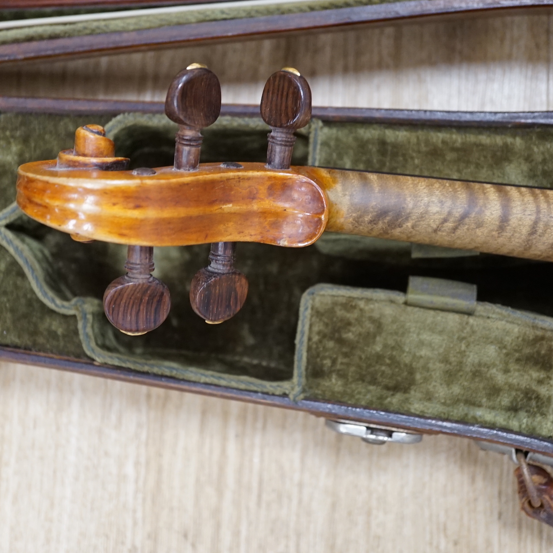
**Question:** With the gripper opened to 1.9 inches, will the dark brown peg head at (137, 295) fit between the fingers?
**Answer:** yes

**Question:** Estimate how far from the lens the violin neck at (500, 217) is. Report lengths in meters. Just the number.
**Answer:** 0.299

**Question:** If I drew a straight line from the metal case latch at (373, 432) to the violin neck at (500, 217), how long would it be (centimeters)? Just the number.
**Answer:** 11.8

